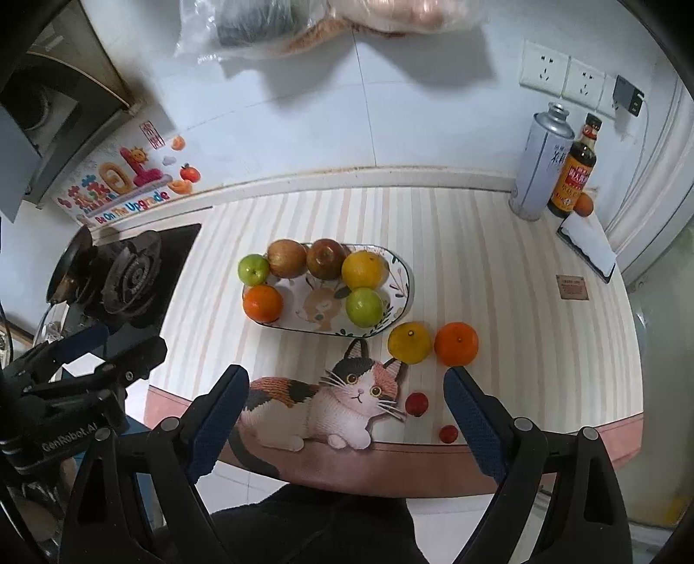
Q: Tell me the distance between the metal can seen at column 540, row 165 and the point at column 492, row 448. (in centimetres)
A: My estimate is 46.3 centimetres.
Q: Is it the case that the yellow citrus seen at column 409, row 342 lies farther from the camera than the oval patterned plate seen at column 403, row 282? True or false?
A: false
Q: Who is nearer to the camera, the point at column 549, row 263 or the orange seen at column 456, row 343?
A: Pretty sure it's the orange seen at column 456, row 343.
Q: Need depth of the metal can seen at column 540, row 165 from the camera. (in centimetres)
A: Its depth is about 32.0 centimetres.
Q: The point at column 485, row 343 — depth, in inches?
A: Roughly 14.0 inches from the viewpoint.
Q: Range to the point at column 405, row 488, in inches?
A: 11.3 inches, roughly.
